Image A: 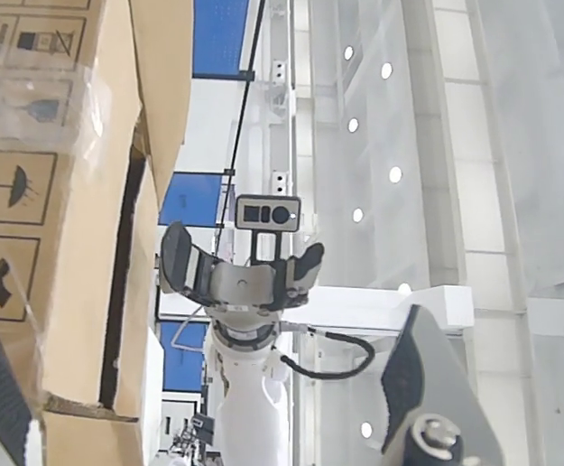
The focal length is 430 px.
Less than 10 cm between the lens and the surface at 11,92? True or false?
False.

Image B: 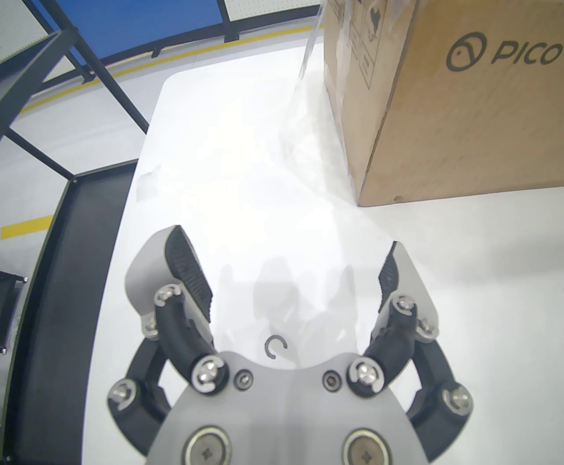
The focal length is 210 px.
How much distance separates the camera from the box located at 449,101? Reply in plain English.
Its depth is about 11.4 cm.

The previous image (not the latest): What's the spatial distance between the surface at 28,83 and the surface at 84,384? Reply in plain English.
Straight line: 14.3 cm.

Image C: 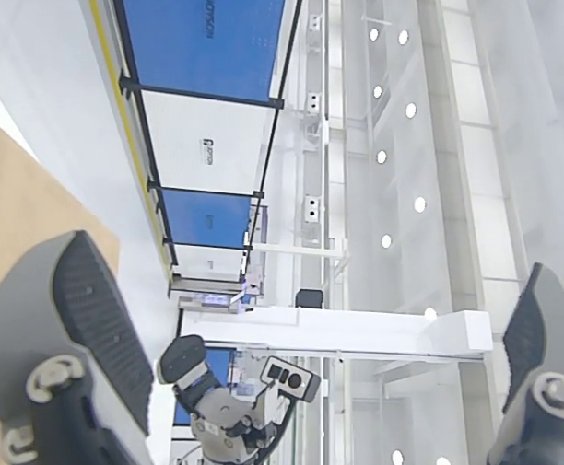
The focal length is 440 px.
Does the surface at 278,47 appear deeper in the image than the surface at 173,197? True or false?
False.

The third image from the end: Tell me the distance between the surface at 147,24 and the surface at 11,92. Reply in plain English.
Estimated: 13.9 cm.

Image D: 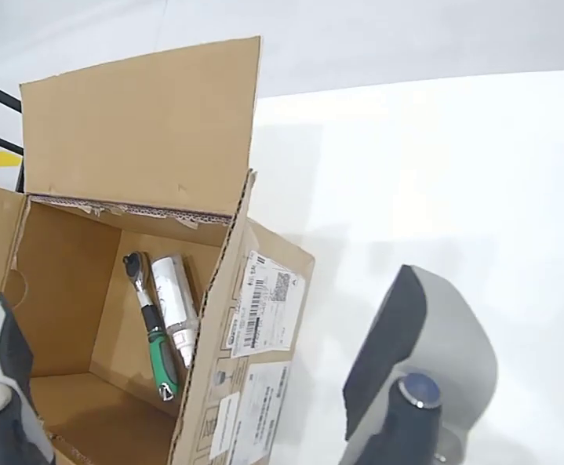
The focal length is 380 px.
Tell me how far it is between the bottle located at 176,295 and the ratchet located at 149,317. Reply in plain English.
4.6 cm

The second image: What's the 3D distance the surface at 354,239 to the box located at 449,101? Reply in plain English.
About 12.5 cm, straight-line.

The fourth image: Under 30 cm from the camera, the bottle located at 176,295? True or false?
False.

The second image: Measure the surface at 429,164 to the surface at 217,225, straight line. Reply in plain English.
I get 20.6 cm.

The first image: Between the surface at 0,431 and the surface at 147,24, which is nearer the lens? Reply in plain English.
That would be the surface at 0,431.

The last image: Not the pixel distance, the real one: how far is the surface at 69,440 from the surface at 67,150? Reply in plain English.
The distance is about 28.0 cm.

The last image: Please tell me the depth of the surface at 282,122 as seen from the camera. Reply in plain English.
46.5 cm or so.

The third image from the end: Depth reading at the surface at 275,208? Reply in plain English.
The camera is 23.1 cm from the surface at 275,208.

